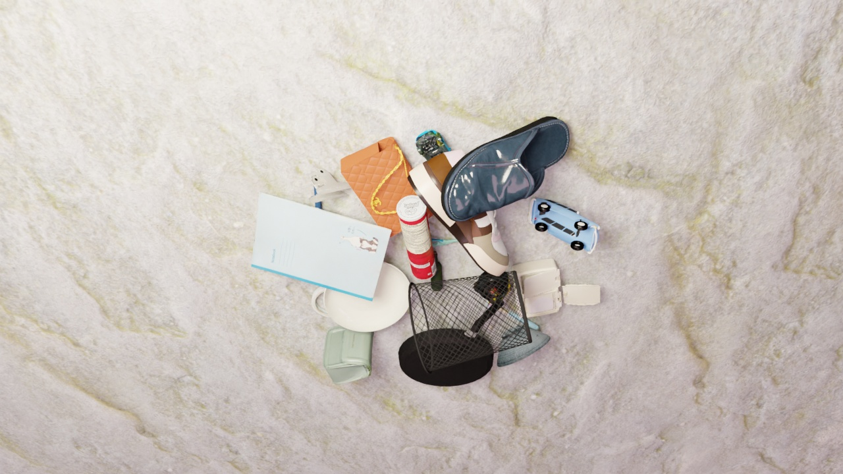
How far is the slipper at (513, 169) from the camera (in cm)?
99.3
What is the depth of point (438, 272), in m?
1.236
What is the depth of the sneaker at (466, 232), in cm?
108.7
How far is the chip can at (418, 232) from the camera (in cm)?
112.4
